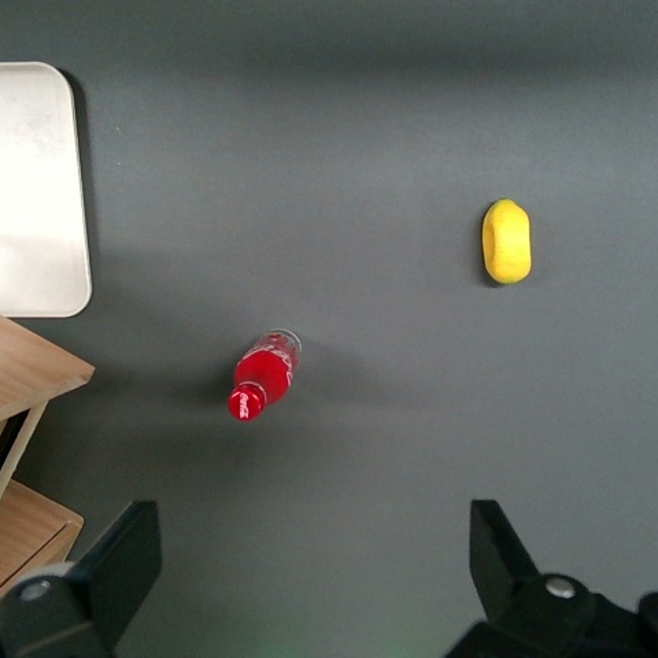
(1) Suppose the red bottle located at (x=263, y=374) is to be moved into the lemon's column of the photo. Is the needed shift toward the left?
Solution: No
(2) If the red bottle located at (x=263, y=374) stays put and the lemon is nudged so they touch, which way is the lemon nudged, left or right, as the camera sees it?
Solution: Left
